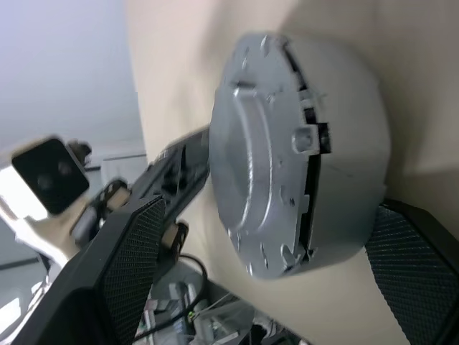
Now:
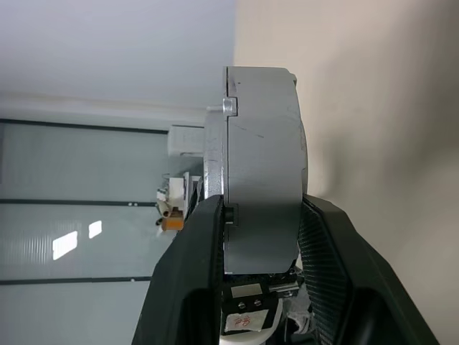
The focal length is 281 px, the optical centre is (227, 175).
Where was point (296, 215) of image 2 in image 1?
on the gripper
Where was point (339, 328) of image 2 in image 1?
on the gripper
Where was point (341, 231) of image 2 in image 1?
on the gripper
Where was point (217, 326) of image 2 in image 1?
on the gripper
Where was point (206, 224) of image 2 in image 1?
on the gripper
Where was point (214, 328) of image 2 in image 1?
on the gripper
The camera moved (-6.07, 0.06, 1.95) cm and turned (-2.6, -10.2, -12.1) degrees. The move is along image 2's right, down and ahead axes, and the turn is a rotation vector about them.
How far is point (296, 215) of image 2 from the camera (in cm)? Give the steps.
Same point in image 1: it moves with the camera, so can't triangulate
Depth ≈ 9.1 cm
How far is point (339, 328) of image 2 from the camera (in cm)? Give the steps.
Same point in image 1: it moves with the camera, so can't triangulate
Depth ≈ 6.5 cm
